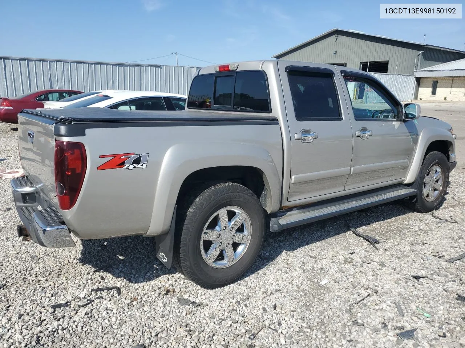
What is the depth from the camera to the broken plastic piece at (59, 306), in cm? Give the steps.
Opposite edges: (50, 307), (69, 304)
Physical span across the line of sight ≈ 15.0 cm
Apparent span = √((69 − 50)² + (307 − 304)²) = 19 px
Focal length ≈ 370 px
Depth = focal length × physical span ÷ apparent span = 370 × 15.0 ÷ 19 = 292.1 cm
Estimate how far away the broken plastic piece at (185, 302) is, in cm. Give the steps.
Opposite edges: (177, 301), (192, 302)
Physical span across the line of sight ≈ 11.7 cm
Apparent span = √((192 − 177)² + (302 − 301)²) = 15 px
Depth = focal length × physical span ÷ apparent span = 370 × 11.7 ÷ 15 = 288.6 cm
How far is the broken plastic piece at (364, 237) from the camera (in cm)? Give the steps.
Opposite edges: (349, 229), (378, 249)
Physical span across the line of sight ≈ 40.7 cm
Apparent span = √((378 − 349)² + (249 − 229)²) = 35 px
Depth = focal length × physical span ÷ apparent span = 370 × 40.7 ÷ 35 = 430.3 cm
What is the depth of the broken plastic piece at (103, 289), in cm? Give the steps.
Opposite edges: (91, 288), (120, 292)
Physical span across the line of sight ≈ 25.3 cm
Apparent span = √((120 − 91)² + (292 − 288)²) = 29 px
Depth = focal length × physical span ÷ apparent span = 370 × 25.3 ÷ 29 = 322.8 cm
